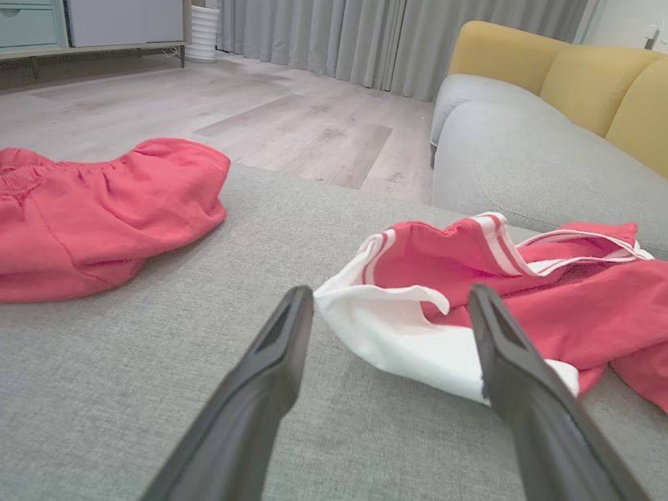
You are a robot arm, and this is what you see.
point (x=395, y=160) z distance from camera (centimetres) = 180.9
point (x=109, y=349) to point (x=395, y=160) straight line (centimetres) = 171.5
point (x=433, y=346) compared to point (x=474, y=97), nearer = point (x=433, y=346)
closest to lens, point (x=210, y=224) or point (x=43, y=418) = point (x=43, y=418)
